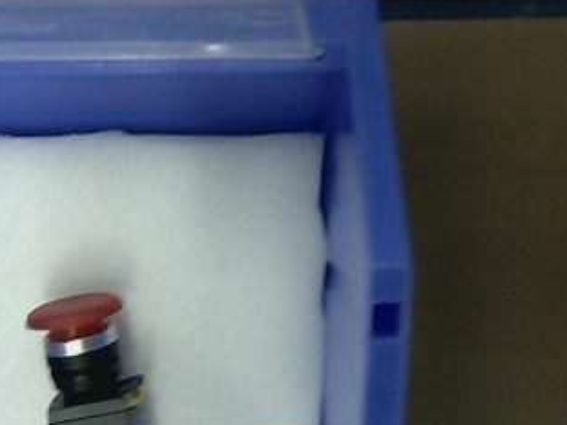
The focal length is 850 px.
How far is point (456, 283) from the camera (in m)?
0.38
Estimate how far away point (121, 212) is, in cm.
34.7
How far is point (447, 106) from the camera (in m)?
0.37
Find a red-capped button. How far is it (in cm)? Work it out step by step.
Location: (81, 316)
Opposite edges: (27, 328), (121, 307)
Span in pixels = sqrt((121 - 27)^2 + (328 - 307)^2) = 96 px
Real span: about 3.6 cm
Depth = focal length * real span / span in pixels = 850 * 3.6 / 96 = 31.9 cm
